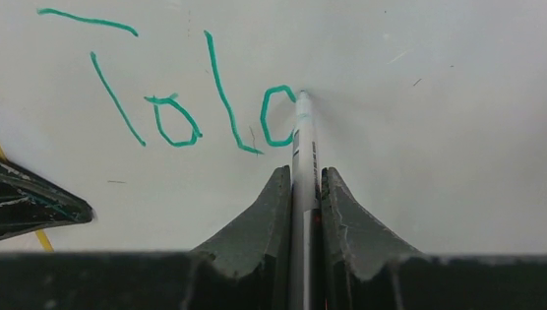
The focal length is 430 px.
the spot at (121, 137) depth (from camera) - 24 cm.
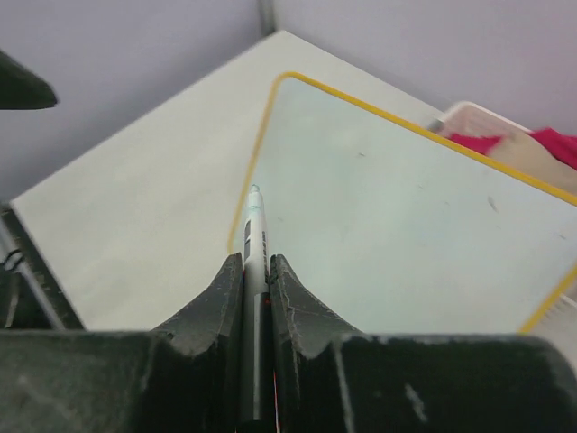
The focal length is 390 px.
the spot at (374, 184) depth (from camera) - 41 cm.
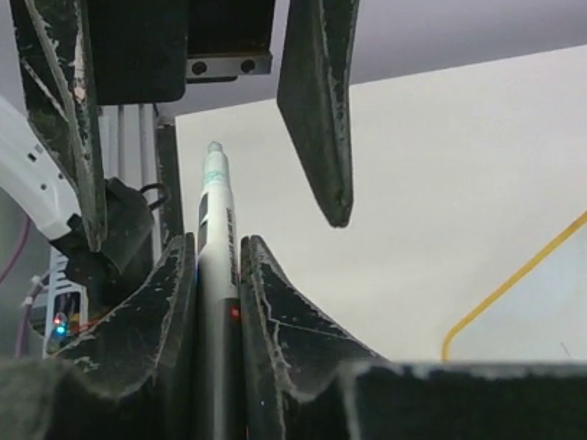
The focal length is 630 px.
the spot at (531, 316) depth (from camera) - 52 cm.
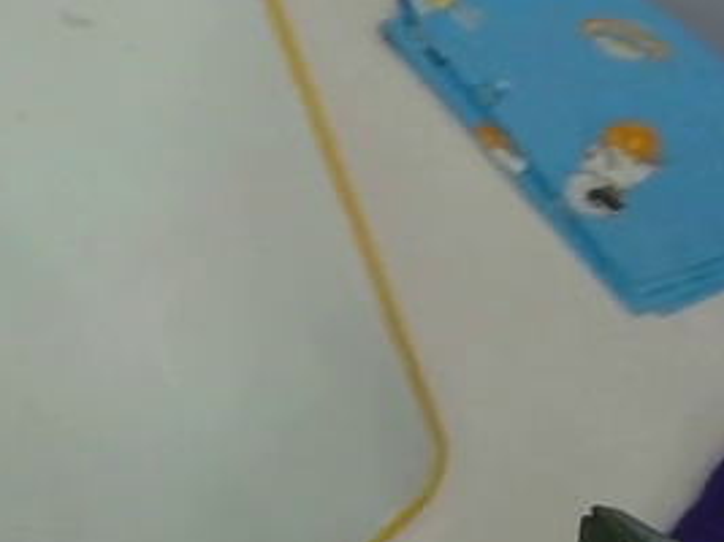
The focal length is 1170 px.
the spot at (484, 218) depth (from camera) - 68 cm.
